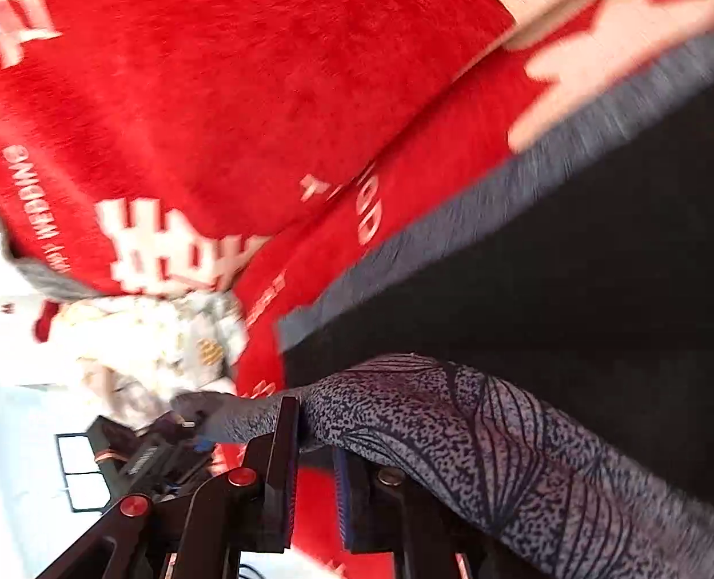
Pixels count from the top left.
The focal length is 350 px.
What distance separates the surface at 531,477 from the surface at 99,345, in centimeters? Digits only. 83.1
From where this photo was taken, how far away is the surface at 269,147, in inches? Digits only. 11.3
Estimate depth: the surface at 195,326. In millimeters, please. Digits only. 614
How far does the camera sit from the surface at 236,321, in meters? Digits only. 0.620
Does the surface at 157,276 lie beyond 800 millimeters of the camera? No.
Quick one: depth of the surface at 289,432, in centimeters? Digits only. 9.7
